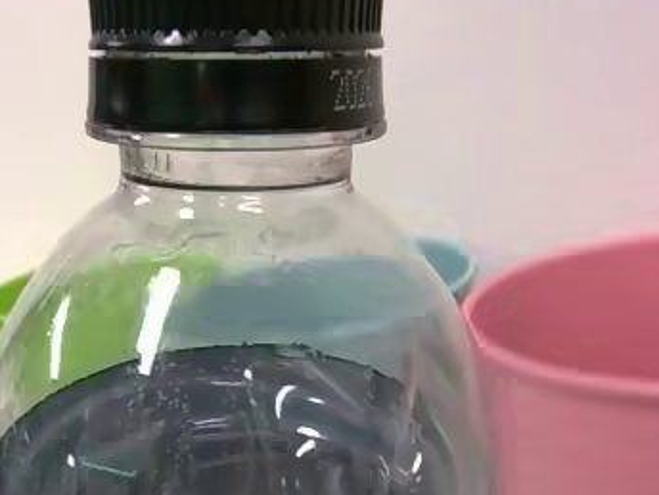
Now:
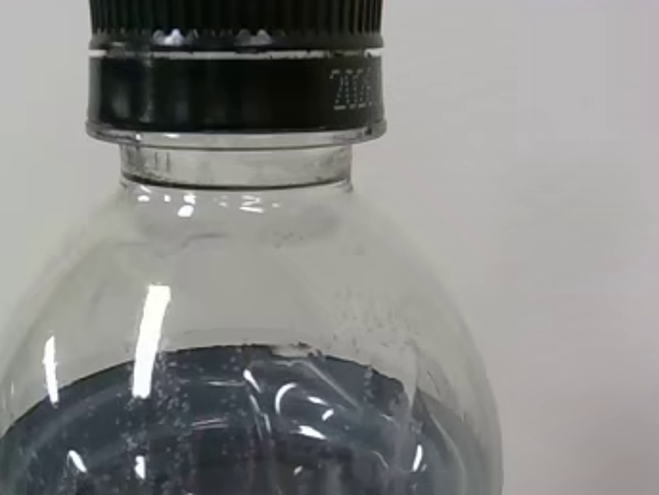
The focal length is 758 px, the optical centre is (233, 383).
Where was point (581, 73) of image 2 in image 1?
out of view
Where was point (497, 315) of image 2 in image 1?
out of view
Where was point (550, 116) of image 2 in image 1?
out of view
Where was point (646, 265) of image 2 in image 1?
out of view
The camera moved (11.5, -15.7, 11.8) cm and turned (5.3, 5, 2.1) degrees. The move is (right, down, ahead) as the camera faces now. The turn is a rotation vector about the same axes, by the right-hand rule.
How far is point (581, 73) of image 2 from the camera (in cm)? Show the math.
Match in image 1: out of view, so can't triangulate
Estimated depth: about 20.9 cm
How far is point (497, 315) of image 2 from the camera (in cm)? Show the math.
Match in image 1: out of view, so can't triangulate
Estimated depth: about 23.8 cm
